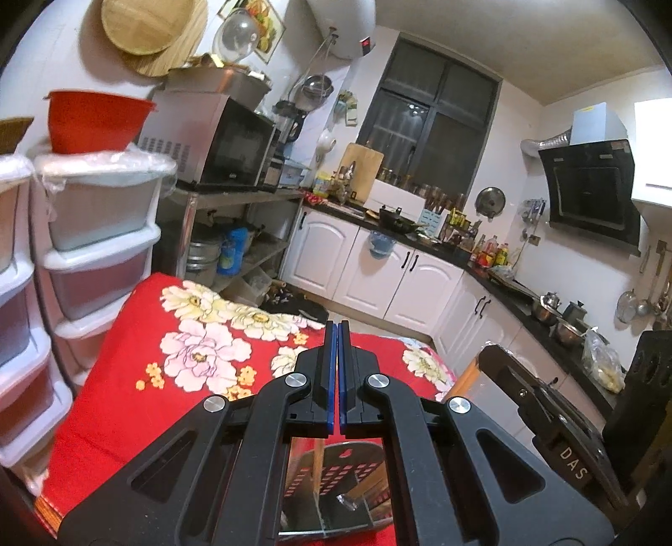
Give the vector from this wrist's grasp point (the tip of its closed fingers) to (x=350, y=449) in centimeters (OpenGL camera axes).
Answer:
(1.4, -12.8, -6.1)

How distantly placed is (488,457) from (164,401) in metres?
0.40

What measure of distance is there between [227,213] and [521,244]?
227.7 cm

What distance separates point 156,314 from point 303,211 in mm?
1413

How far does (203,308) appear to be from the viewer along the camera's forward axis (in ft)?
1.60

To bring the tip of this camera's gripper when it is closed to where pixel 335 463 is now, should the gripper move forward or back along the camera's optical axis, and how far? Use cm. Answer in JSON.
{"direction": "forward", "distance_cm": 6.6}

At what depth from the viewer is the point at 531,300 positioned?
3.891ft

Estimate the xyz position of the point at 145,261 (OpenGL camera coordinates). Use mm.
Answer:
(-491, 18, -541)

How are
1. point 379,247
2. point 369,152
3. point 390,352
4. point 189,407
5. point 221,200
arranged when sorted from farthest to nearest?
point 369,152 > point 379,247 > point 221,200 > point 390,352 > point 189,407

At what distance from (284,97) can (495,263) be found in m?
2.09

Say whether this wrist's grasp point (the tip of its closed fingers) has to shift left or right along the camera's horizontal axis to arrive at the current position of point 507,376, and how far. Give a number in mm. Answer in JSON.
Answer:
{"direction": "right", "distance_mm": 99}

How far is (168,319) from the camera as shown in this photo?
0.41 metres

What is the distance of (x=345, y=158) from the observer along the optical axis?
2082 millimetres

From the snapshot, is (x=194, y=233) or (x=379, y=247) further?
(x=379, y=247)

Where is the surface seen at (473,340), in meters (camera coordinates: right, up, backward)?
(0.803, -0.419, -1.310)

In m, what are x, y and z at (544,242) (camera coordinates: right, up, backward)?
(1.609, 0.197, -1.499)

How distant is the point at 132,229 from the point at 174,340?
29.4cm

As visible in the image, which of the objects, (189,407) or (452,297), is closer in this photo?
(189,407)

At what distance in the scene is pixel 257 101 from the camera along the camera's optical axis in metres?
0.69

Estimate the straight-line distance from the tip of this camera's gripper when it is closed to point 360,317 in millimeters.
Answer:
1842

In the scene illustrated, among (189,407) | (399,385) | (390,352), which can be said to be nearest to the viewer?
(399,385)

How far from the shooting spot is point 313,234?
1768 mm

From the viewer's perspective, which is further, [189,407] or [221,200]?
[221,200]

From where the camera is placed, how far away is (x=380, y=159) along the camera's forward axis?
6.783ft

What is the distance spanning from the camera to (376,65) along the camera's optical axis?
5.978 ft

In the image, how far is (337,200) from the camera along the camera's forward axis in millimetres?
2063

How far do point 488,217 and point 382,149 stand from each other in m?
1.18
